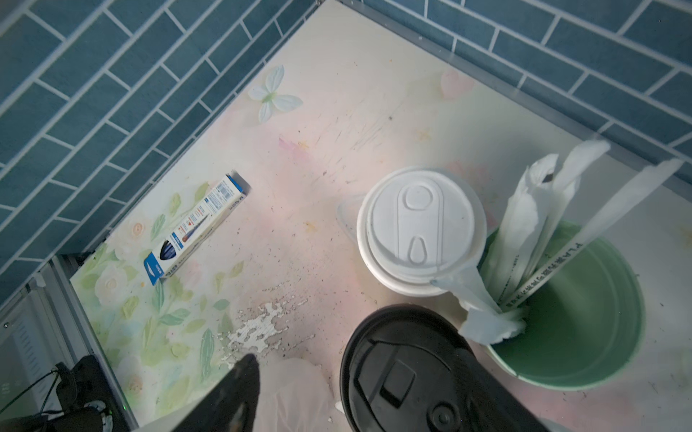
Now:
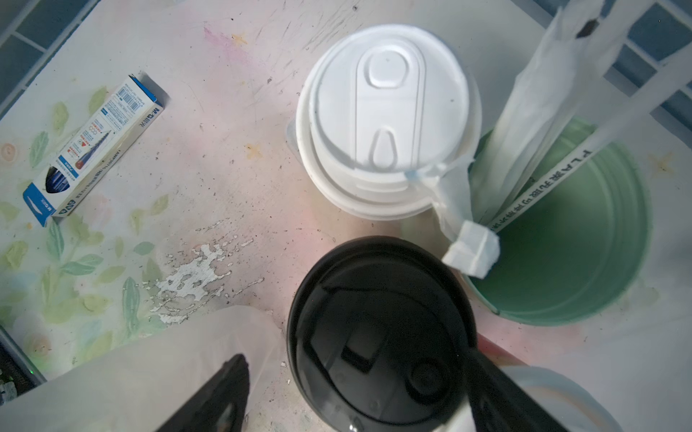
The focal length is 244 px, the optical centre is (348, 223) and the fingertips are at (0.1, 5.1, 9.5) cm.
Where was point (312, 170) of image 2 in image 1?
[367, 261]
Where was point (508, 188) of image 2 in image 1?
[519, 271]
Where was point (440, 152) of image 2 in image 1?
[456, 254]
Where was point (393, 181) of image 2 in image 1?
[424, 274]
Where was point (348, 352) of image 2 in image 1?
[385, 391]
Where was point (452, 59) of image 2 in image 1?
[461, 192]
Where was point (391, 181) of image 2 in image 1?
[423, 274]
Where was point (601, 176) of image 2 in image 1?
[600, 260]
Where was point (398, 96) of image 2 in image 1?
[426, 215]
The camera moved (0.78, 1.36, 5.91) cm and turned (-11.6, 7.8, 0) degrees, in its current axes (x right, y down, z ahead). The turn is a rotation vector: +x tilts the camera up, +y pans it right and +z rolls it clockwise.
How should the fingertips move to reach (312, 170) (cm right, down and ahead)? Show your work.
Same point in image 1: (367, 261)
Lens distortion: small, but non-square pixels can throw off triangulation
Depth ~ 11.9 cm
Right of the camera ~ -1.8 cm
Down from the camera ~ -2.4 cm
From the fingertips = (right, down, depth) - fingertips = (-1.8, -2.4, 11.9) - (0.1, 5.1, 9.5) = (-1.9, -7.5, 2.4) cm
Between the fingers? no
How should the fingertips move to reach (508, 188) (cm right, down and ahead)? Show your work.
Same point in image 1: (519, 271)
Lens distortion: small
Without the rotation = (519, 271) rotated by (11.6, -7.8, 0) degrees = (471, 219)
Disparity in x = 471 - 508 = -37 px
Pixels from centre = 471 - 348 = 123 px
Depth = (focal length * move right - pixels from centre * move ahead) / disparity = (244 * 0.78 - 123 * 5.91) / (-37) = (190.32 - 726.93) / (-37) = -536.61 / (-37) = 14.5 cm
Right of the camera = (x - centre x) * depth / focal length = (508 - 348) * 14.5 / 244 = 9.5 cm
Down from the camera = (y - centre y) * depth / focal length = (188 - 223) * 14.5 / 244 = -2.1 cm
From the fingertips = (right, down, depth) - fingertips = (9.5, -2.1, 14.5) - (0.1, 5.1, 9.5) = (9.4, -7.2, 5.0) cm
Between the fingers? no
